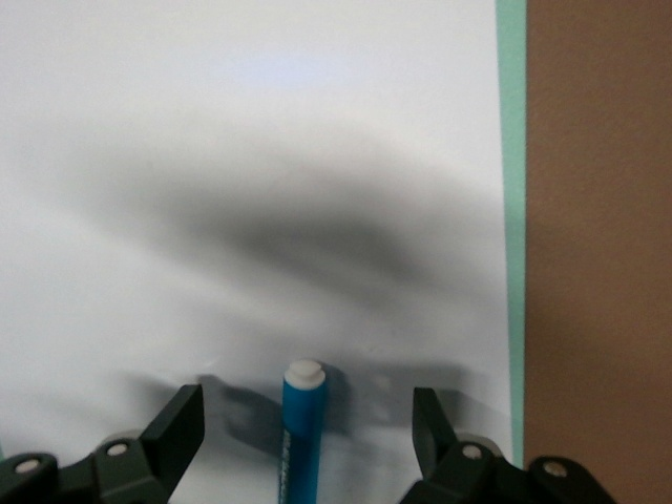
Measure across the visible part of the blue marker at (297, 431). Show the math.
Actual size ~ 1.4 cm
Endpoints: (283, 431), (321, 433)
Size in pixels = sqrt((321 - 283)**2 + (433 - 431)**2) = 38 px
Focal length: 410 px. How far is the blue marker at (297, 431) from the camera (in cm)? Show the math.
Distance = focal length * actual size / size in pixels = 410 * 1.4 / 38 = 15.1 cm
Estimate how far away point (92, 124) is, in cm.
14.4
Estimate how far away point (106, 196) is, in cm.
14.9
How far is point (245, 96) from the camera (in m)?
0.14
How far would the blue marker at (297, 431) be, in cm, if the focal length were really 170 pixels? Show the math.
Distance = focal length * actual size / size in pixels = 170 * 1.4 / 38 = 6.3 cm
